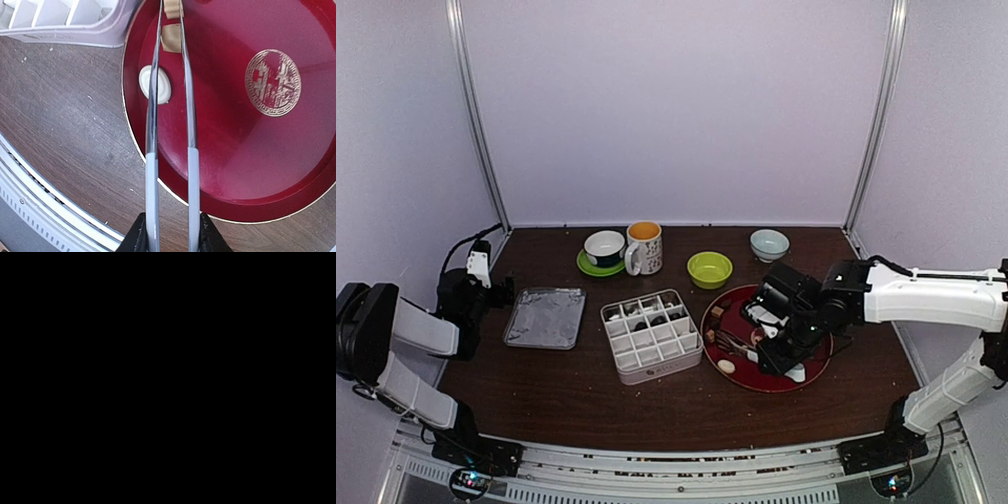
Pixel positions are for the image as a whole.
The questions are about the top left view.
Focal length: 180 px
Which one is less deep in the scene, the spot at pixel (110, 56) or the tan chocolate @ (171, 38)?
The tan chocolate @ (171, 38)
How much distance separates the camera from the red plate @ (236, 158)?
Roughly 173 millimetres
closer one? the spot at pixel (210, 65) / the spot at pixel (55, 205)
The spot at pixel (210, 65)
